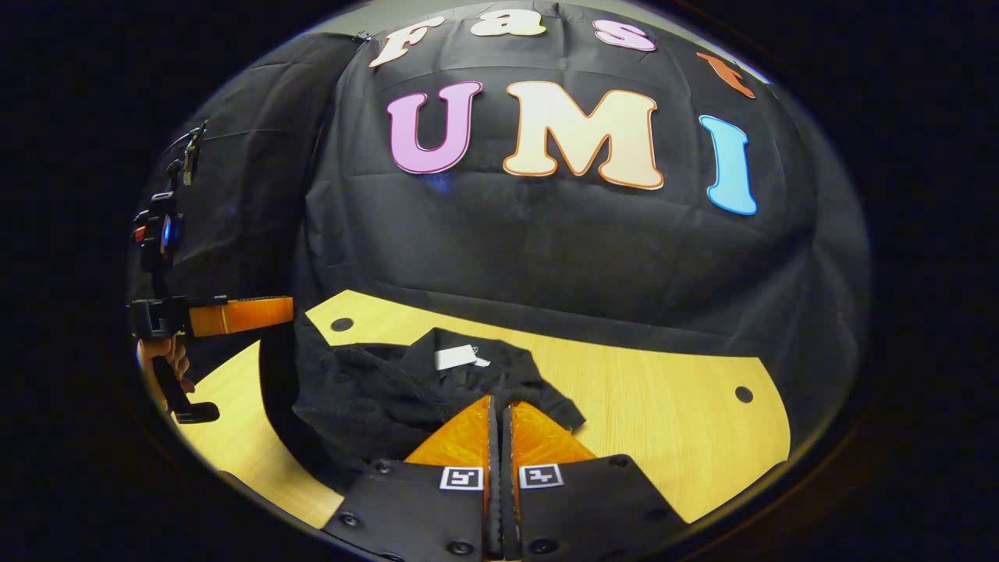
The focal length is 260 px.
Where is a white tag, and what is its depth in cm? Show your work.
Position in the image: (459, 356)
Opposite edges: (435, 361), (474, 352)
Span in pixels = sqrt((474 - 435)^2 + (361 - 352)^2) = 40 px
Actual span ≈ 6.2 cm
Depth = focal length * actual span / span in pixels = 260 * 6.2 / 40 = 40.3 cm
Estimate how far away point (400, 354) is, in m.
0.39
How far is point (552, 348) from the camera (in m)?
0.43
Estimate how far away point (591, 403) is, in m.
0.31
